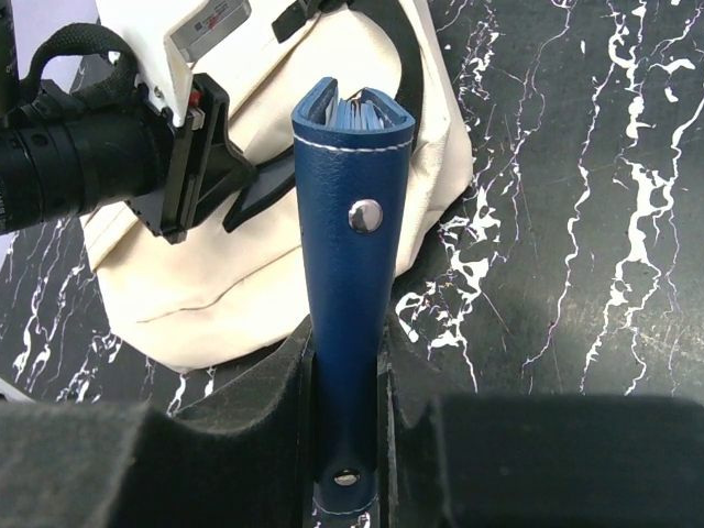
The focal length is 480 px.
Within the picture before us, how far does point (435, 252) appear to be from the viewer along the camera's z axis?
0.340 meters

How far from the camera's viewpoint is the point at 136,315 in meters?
0.416

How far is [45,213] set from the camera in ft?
0.740

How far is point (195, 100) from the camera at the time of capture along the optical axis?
0.797ft

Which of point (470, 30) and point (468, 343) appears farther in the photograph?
point (470, 30)

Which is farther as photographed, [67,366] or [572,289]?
[67,366]

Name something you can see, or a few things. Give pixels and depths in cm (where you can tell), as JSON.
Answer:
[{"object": "blue notebook", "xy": [351, 264], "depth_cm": 9.3}, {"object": "small label", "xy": [219, 19]}]

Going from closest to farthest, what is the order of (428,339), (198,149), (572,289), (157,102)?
(157,102) → (198,149) → (572,289) → (428,339)

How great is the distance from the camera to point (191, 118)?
23.9cm

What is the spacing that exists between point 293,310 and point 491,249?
143 millimetres

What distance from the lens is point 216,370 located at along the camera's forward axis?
415 millimetres

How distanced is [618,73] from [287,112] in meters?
0.224

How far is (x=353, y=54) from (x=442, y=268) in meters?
0.154

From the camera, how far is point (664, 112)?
11.27 inches

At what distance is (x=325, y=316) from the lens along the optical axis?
10.1cm

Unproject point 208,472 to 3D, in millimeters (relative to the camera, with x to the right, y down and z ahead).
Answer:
(-15, 22, 51)

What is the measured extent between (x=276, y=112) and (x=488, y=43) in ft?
0.557

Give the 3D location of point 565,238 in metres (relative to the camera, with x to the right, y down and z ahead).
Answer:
(0.137, -0.016, 0.298)
